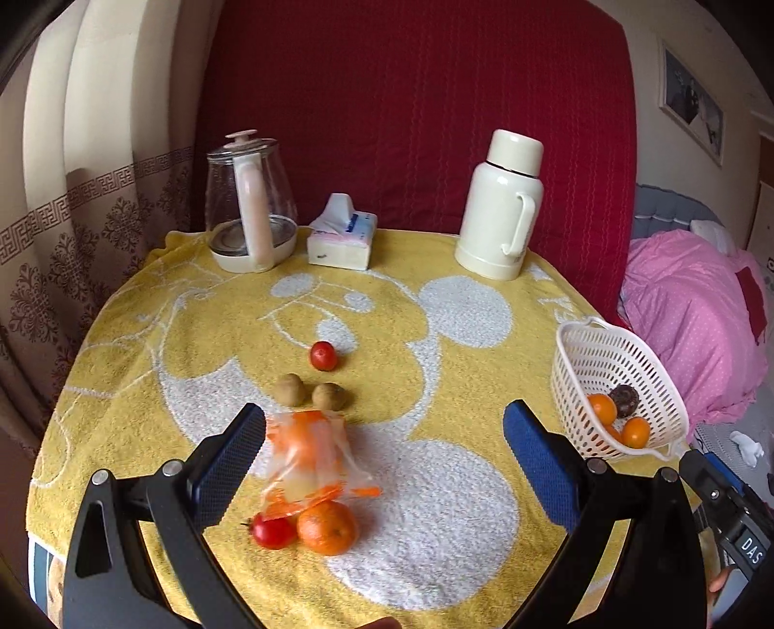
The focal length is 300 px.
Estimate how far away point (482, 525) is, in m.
0.179
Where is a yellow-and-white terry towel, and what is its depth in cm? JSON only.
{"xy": [435, 507], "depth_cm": 19.1}
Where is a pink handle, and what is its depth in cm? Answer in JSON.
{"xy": [252, 203], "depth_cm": 30.9}
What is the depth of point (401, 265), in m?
0.474
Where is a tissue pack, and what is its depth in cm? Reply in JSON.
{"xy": [343, 239], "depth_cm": 42.2}
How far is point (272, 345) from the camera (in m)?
0.308
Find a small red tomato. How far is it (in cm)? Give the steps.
Location: (322, 355)
Endpoints: (308, 356), (339, 356)
Size in the image = 339 − 308 = 31 px
Actual size ≈ 3.0 cm
Distance from the camera = focal length × actual size ÷ size in the image = 300 × 3.0 ÷ 31 = 29.0 cm
